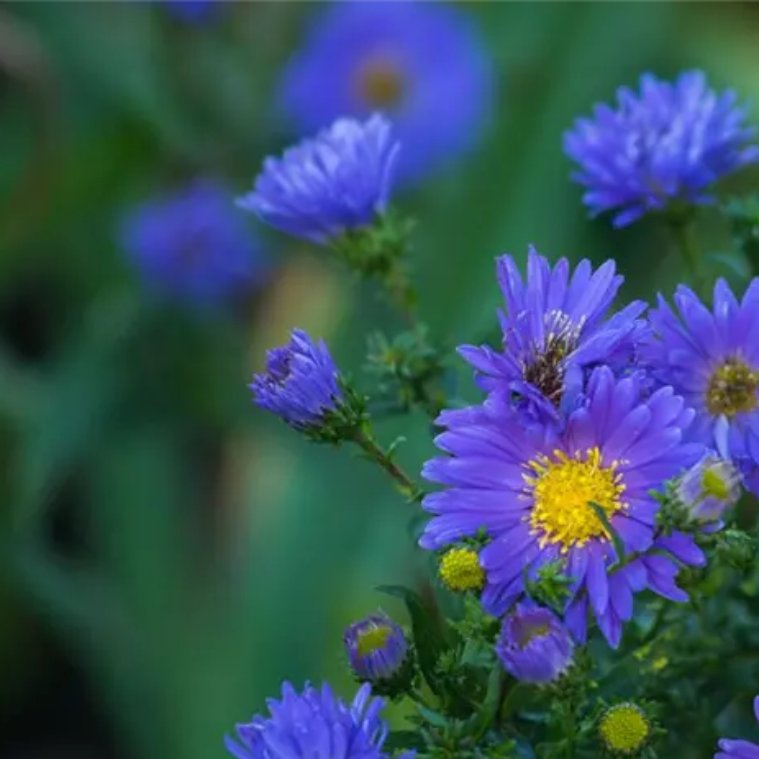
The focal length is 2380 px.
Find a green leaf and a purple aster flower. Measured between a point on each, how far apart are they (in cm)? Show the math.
Green leaf: pixel (422, 628), depth ≈ 31.2 cm
Purple aster flower: pixel (566, 495), depth ≈ 29.8 cm
Gap in the image plane ≈ 2.5 cm
Depth gap = 31.2 − 29.8 = 1.4 cm
Total distance = √(gap in the image plane² + depth gap²) = √(2.5² + 1.4²) = 2.9 cm
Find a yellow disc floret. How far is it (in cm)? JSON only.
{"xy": [572, 497], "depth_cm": 29.8}
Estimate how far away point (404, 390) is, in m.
0.339
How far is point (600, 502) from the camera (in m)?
0.296
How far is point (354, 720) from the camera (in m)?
0.307
